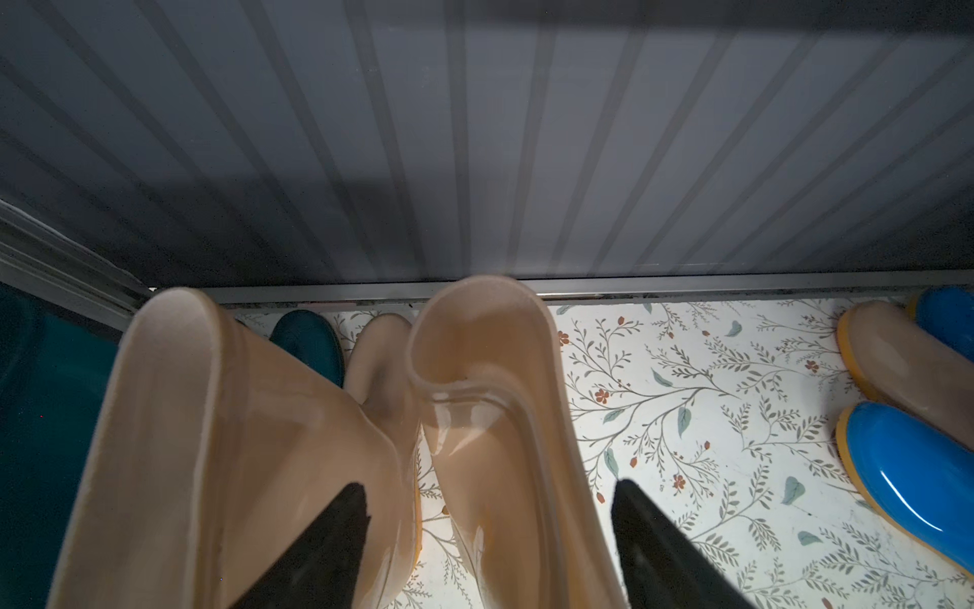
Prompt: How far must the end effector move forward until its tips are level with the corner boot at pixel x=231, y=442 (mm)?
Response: Around 22 mm.

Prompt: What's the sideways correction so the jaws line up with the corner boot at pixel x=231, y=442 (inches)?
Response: 3.4 in to the left.

